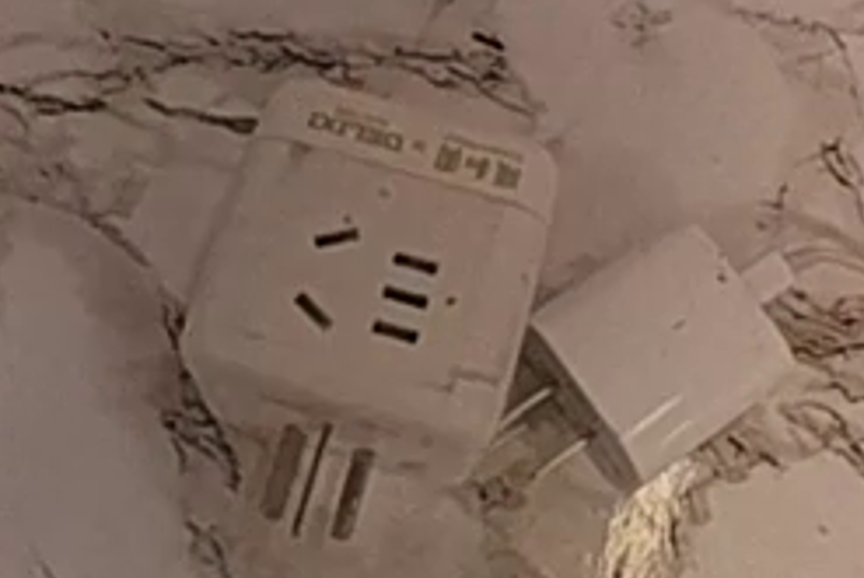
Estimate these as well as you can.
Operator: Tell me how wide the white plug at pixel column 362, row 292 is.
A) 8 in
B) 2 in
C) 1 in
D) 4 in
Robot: B
